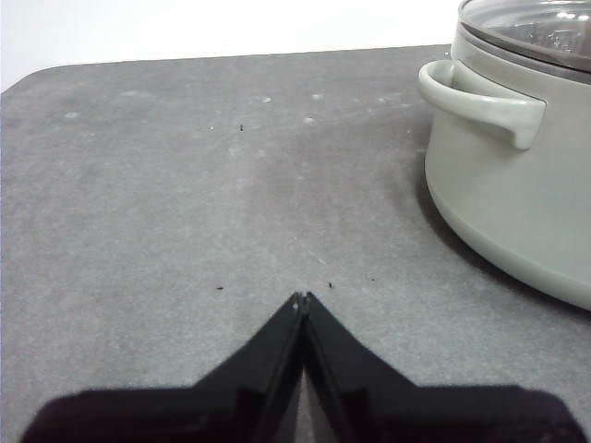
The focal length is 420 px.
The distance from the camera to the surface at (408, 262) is 11.4 inches.
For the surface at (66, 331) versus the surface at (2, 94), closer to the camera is the surface at (66, 331).
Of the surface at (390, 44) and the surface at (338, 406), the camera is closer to the surface at (338, 406).
